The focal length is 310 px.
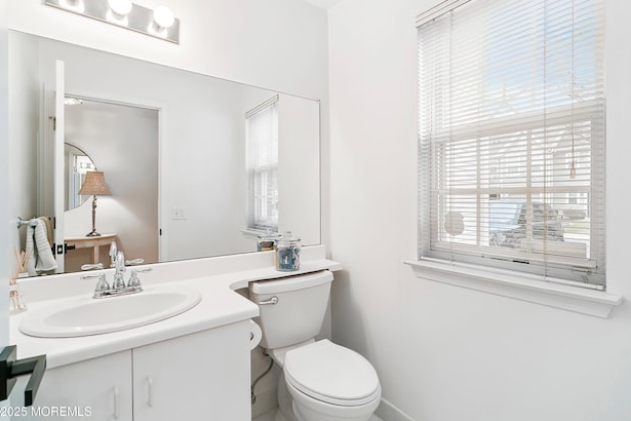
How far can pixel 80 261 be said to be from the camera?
1.33 meters

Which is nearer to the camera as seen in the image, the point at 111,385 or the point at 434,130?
the point at 111,385

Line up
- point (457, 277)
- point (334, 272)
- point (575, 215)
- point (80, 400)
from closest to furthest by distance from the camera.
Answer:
point (80, 400)
point (575, 215)
point (457, 277)
point (334, 272)

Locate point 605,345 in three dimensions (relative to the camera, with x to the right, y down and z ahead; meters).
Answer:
(0.90, 0.42, 0.96)

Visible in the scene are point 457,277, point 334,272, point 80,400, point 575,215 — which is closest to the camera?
point 80,400

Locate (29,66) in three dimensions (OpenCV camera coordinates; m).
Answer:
(-1.13, -0.57, 1.24)

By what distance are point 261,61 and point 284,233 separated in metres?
1.01

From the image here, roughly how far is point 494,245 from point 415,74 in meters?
0.87

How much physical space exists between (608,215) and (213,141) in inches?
65.9

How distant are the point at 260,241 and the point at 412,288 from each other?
0.88 m

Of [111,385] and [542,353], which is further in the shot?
[542,353]

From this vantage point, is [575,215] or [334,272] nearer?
[575,215]

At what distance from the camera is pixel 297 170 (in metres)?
1.98

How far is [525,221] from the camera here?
1.16m

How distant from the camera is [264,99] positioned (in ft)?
5.98

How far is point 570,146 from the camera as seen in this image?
104cm

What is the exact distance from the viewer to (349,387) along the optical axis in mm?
1264

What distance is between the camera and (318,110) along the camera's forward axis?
6.62 feet

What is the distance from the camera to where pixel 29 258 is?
1220 mm

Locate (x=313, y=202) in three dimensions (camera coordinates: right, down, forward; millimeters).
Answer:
(-13, -50, 2024)

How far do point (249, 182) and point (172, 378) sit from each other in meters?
1.07

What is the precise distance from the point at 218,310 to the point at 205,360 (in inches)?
6.4

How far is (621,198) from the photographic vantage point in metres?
0.92
